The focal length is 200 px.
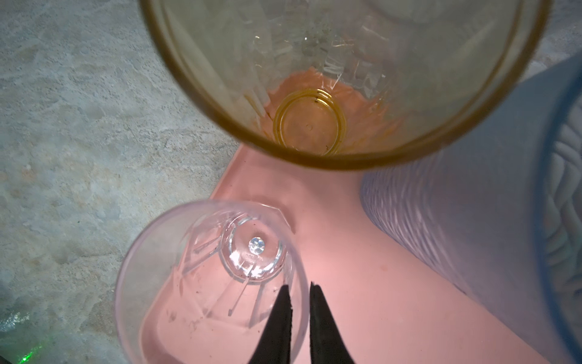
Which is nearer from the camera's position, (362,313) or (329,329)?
(329,329)

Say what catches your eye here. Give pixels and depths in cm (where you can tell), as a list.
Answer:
- tray [346, 246]: 17.8 cm
- clear glass [211, 283]
- amber glass [315, 79]

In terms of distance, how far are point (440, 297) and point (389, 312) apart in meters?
0.05

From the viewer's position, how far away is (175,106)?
0.18 m

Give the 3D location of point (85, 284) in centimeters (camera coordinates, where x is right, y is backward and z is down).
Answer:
(-18.0, -17.4, 8.3)

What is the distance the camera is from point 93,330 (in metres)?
0.17

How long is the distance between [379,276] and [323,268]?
0.05 meters

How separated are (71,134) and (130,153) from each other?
0.170ft

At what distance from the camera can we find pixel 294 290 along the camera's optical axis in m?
0.17

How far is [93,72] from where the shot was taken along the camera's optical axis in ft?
0.57

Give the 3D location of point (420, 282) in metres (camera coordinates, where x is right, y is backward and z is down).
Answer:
(0.110, -0.179, 0.084)

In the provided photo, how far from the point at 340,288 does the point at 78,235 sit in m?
0.23

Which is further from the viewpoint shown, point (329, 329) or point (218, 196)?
point (218, 196)

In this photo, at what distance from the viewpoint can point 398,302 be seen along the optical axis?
179 millimetres

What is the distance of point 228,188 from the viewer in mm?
176

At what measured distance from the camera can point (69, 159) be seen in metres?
0.17

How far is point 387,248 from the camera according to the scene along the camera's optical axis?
17.9 cm
